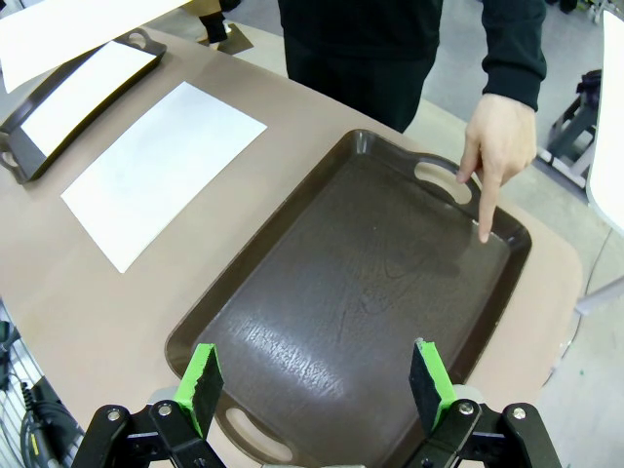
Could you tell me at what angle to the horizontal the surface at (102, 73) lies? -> 1°
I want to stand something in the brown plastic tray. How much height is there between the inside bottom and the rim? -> 1.7 centimetres
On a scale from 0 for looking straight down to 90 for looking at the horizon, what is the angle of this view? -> 25°
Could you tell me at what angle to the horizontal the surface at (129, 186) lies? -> 1°
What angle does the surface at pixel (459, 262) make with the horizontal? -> 1°
